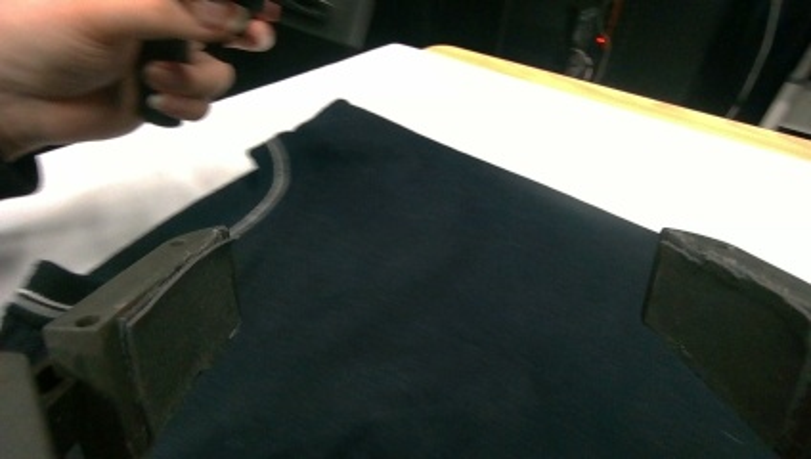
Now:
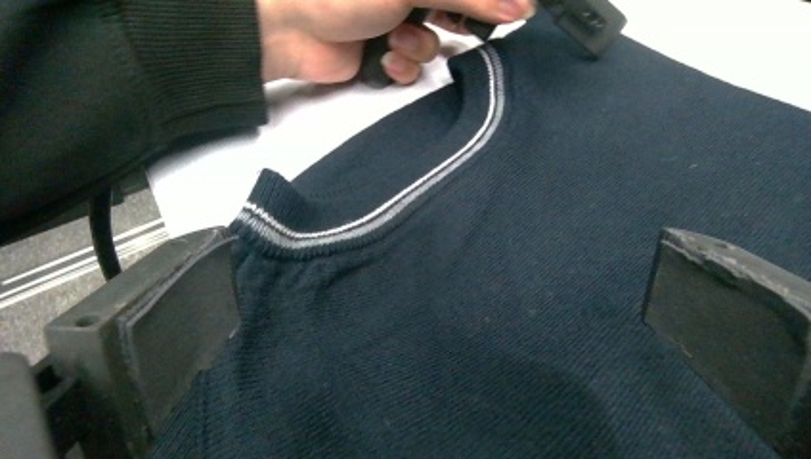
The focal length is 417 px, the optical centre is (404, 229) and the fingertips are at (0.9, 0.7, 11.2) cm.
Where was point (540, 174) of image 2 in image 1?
[305, 238]
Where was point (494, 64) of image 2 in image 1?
[279, 151]
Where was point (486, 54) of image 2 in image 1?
[273, 144]
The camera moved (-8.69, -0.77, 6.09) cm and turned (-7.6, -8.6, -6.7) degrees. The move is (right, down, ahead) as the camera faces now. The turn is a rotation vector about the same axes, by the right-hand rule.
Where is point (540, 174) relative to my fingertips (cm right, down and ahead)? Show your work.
Same point in image 1: (305, 238)
Lens distortion: small
Corrected for the turn = (305, 238) rotated by (7.6, 8.6, 6.7) degrees = (372, 175)
Disparity in x = 372 - 540 = -168 px
Pixels from centre = 372 - 404 = -32 px
Depth = (focal length · move right - pixels from centre · move ahead) / disparity = (417 · (-8.69) - (-32) · 6.09) / (-168) = (-3623.73 - (-194.88)) / (-168) = -3428.85 / (-168) = 20.4 cm
Right of the camera = (x - centre x) · depth / focal length = (540 - 404) · 20.4 / 417 = 6.7 cm
Down from the camera = (y - centre y) · depth / focal length = (174 - 229) · 20.4 / 417 = -2.7 cm
From the fingertips = (right, down, depth) - fingertips = (6.7, -2.7, 20.4) - (0.9, 0.7, 11.2) = (5.8, -3.4, 9.2) cm
Between the fingers? no
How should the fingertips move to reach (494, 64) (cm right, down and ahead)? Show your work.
Same point in image 1: (279, 151)
Lens distortion: small
Corrected for the turn = (279, 151) rotated by (7.6, 8.6, 6.7) degrees = (355, 85)
Disparity in x = 355 - 494 = -139 px
Pixels from centre = 355 - 404 = -49 px
Depth = (focal length · move right - pixels from centre · move ahead) / disparity = (417 · (-8.69) - (-49) · 6.09) / (-139) = (-3623.73 - (-298.41)) / (-139) = -3325.32 / (-139) = 23.9 cm
Right of the camera = (x - centre x) · depth / focal length = (494 - 404) · 23.9 / 417 = 5.2 cm
Down from the camera = (y - centre y) · depth / focal length = (64 - 229) · 23.9 / 417 = -9.5 cm
From the fingertips = (right, down, depth) - fingertips = (5.2, -9.5, 23.9) - (0.9, 0.7, 11.2) = (4.3, -10.2, 12.7) cm
Between the fingers? no
